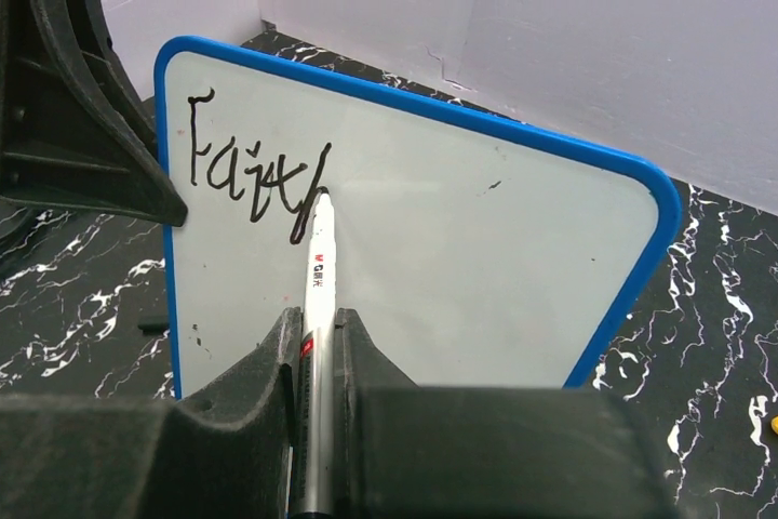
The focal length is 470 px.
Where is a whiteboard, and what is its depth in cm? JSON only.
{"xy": [508, 222], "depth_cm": 17.0}
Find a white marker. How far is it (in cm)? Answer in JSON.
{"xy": [311, 496], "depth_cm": 8.6}
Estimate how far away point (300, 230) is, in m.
0.214
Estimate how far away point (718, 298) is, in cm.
48.0
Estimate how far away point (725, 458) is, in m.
0.379
